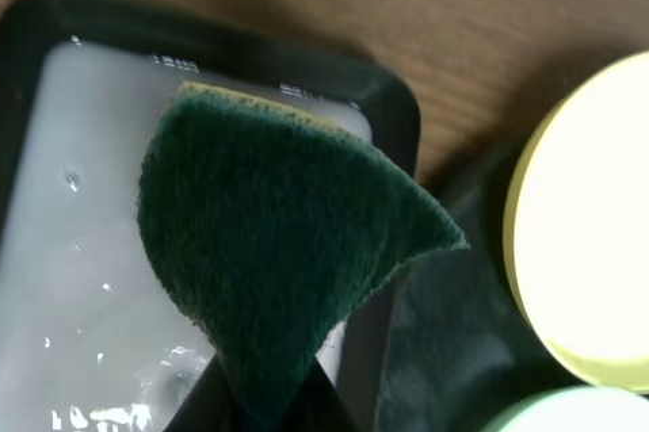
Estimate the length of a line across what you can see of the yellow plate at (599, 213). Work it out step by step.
True size ≈ 16.9 cm
Edges: (598, 73), (598, 383)
Size in pixels = 383 - 73 = 310 px
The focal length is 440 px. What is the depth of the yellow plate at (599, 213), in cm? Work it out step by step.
Depth = focal length × true size / size in pixels = 440 × 16.9 / 310 = 24.0 cm
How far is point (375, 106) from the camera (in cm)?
22.4
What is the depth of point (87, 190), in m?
0.212
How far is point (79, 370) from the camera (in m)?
0.207
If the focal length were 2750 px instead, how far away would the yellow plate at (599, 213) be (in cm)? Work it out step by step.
Depth = focal length × true size / size in pixels = 2750 × 16.9 / 310 = 149.9 cm
